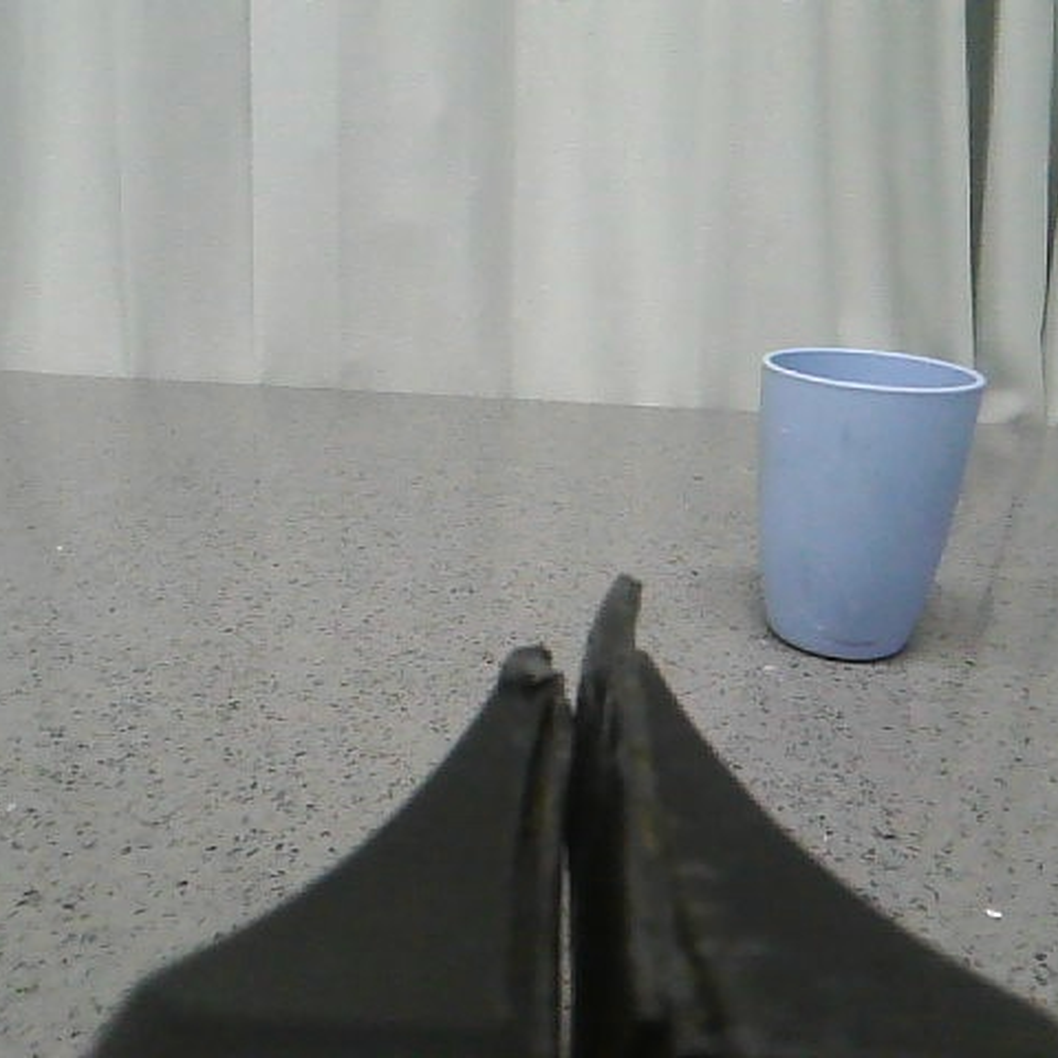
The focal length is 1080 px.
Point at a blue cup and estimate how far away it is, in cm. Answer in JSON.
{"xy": [865, 430], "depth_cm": 36.3}
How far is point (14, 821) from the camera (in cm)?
28.2
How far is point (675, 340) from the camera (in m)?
0.796
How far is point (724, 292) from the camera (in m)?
0.783
